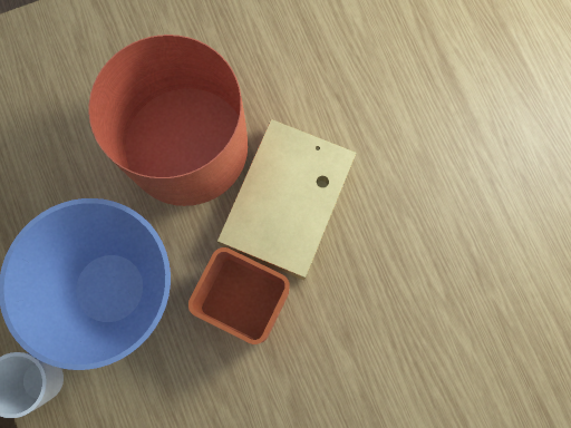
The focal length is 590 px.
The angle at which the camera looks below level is 78°.
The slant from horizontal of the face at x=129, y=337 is 64°.
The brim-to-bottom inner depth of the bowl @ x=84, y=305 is 3 in.
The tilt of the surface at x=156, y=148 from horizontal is 0°.
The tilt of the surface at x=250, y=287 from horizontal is 0°.
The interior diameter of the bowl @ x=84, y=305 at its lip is 6 in.
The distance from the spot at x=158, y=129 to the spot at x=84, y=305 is 8 in.
